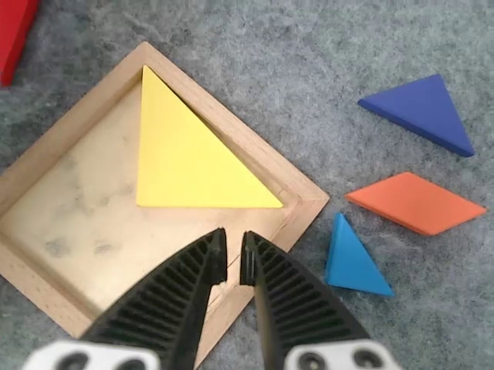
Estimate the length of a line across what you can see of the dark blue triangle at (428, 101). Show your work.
Physical span ≈ 3.4 cm
Edge pixels: (413, 132), (441, 76)
Apparent span = √((441 - 413)² + (132 - 76)²) = 63 px
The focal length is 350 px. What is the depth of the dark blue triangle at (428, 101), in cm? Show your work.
Distance = focal length × physical span / apparent span = 350 × 3.4 / 63 = 18.9 cm
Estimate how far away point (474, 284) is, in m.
0.181
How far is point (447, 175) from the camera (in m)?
0.190
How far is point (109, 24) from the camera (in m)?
0.181
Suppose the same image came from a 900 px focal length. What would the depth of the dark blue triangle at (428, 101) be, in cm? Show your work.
Distance = focal length × physical span / apparent span = 900 × 3.4 / 63 = 48.6 cm
